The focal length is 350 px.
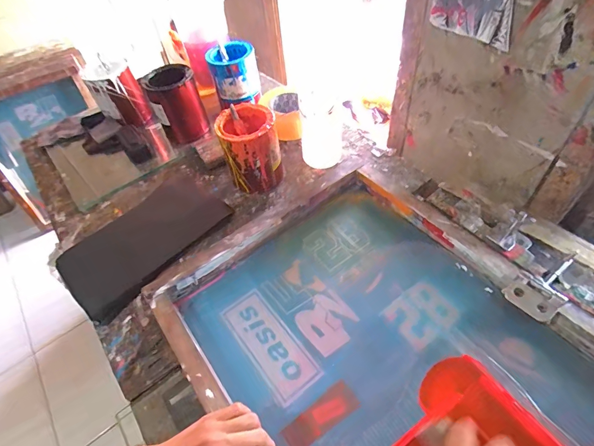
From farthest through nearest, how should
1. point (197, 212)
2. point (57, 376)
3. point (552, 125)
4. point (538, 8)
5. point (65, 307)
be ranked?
point (65, 307), point (57, 376), point (197, 212), point (552, 125), point (538, 8)

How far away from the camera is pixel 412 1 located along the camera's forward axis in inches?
23.23

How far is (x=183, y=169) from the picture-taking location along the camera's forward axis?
768 mm

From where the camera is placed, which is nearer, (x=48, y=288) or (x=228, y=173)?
(x=228, y=173)

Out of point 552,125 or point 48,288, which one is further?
point 48,288

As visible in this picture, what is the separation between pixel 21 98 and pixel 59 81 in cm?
17.5

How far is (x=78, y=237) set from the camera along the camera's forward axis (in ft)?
2.190

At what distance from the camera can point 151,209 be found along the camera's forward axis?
0.711 meters

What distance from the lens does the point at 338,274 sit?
561 mm

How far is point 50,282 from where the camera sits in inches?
51.18

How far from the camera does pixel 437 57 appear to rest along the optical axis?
61.5 centimetres

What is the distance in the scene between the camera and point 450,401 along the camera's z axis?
0.437m

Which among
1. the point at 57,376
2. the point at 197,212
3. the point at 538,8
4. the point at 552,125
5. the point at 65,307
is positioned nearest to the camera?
the point at 538,8

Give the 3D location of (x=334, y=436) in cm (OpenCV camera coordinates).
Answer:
(4.5, 25.8, 41.9)

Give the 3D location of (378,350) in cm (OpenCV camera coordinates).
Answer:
(11.3, 17.8, 48.5)

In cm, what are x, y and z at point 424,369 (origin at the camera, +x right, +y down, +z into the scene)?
(17.0, 19.6, 46.4)

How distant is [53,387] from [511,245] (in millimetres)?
1290

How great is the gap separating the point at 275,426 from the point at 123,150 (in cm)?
71.4

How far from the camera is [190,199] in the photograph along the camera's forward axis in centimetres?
72.4

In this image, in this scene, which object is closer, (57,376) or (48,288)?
(57,376)

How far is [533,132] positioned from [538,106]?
0.044 metres

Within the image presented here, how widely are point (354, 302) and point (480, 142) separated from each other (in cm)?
38.9

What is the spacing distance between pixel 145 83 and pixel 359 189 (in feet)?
1.647
